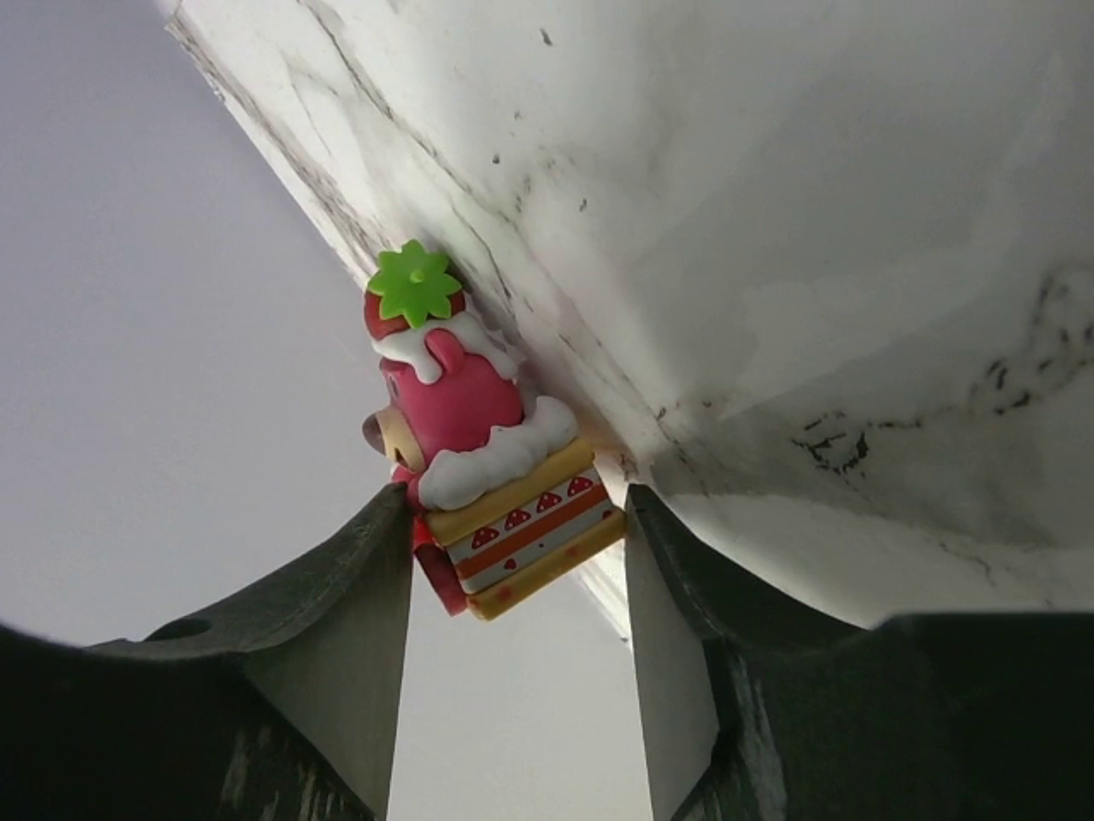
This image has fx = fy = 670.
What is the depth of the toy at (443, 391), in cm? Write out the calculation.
Actual size: about 7.3 cm
Opposite edges: (379, 268), (545, 583)
Size in pixels = sqrt((545 - 379)^2 + (583 - 268)^2) = 356 px
Distance = focal length * actual size / size in pixels = 670 * 7.3 / 356 = 13.7 cm
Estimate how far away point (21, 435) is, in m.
0.195
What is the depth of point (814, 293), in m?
0.066
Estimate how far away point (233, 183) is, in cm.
20.5
